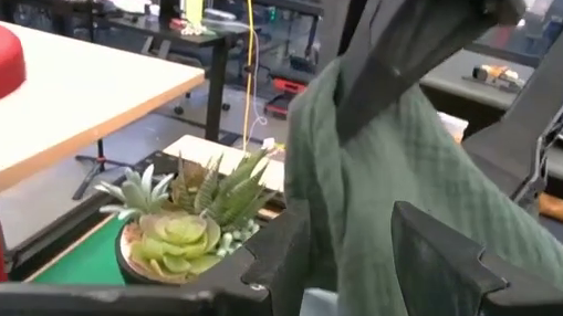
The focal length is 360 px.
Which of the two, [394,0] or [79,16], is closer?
[394,0]

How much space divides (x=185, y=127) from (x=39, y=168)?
216.1 centimetres

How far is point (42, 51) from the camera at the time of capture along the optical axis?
75.2 centimetres

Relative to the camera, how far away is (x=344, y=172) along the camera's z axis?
0.12 metres

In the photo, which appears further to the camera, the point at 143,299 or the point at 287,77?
the point at 287,77

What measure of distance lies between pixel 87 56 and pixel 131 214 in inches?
25.00

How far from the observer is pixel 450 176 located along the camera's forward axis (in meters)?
0.14

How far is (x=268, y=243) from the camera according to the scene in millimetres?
76

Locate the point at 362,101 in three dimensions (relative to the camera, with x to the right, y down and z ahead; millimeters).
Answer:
(29, -20, 125)

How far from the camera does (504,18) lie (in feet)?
0.38

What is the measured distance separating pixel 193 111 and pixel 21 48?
2.72 metres

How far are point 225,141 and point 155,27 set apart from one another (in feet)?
3.14

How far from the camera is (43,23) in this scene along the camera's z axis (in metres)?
1.73

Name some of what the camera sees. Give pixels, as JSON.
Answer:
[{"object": "raised cloth", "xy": [394, 186]}]

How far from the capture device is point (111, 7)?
1.77 meters

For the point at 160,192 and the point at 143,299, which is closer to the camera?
the point at 143,299

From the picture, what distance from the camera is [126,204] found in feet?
0.93

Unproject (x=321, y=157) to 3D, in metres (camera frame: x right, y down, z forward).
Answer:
(0.013, 0.000, 0.116)
